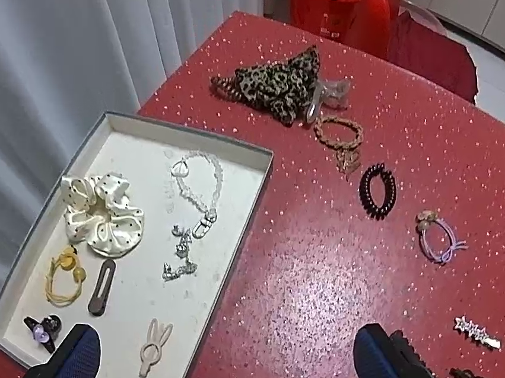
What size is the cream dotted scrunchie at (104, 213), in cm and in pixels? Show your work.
Real span ≈ 8.6 cm
Edge pixels: (98, 175), (109, 259)
Span in the image = √((109 − 98)² + (259 − 175)²) = 85 px
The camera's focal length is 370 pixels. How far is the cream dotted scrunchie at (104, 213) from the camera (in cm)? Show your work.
Depth = focal length × real span / span in the image = 370 × 8.6 / 85 = 37.4 cm
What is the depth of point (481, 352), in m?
0.30
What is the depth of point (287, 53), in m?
0.48
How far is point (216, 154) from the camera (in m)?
0.40
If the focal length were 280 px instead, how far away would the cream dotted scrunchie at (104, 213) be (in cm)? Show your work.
Depth = focal length × real span / span in the image = 280 × 8.6 / 85 = 28.3 cm
